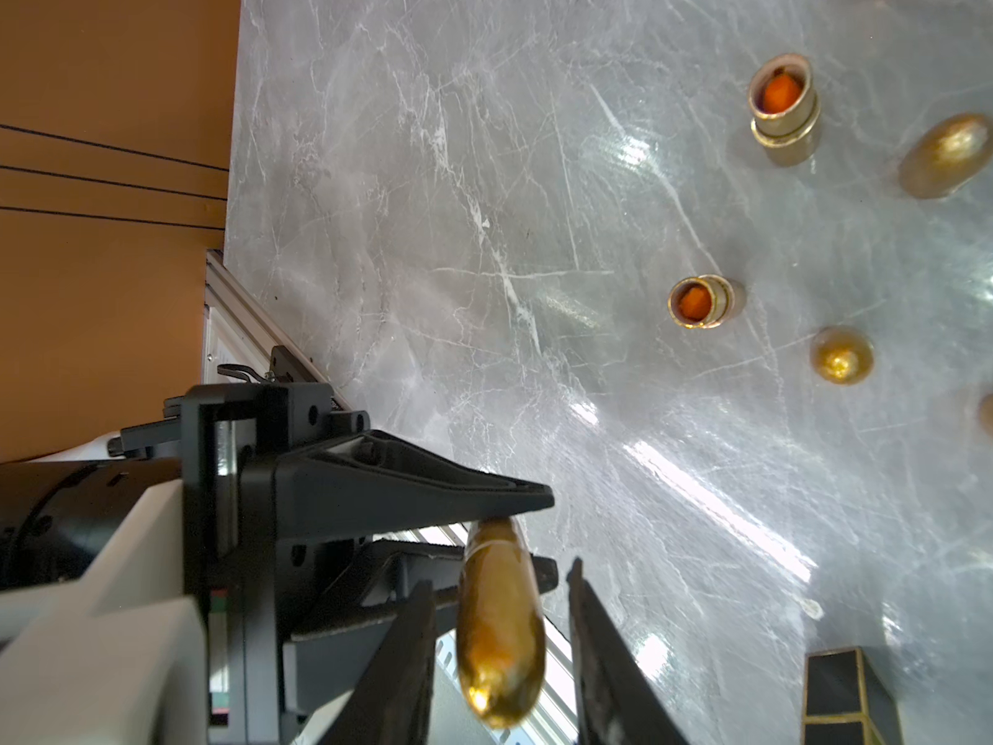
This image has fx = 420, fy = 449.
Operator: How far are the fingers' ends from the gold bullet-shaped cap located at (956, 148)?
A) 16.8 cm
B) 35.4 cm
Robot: A
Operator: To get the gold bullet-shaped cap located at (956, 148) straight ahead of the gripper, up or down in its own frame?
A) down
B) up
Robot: B
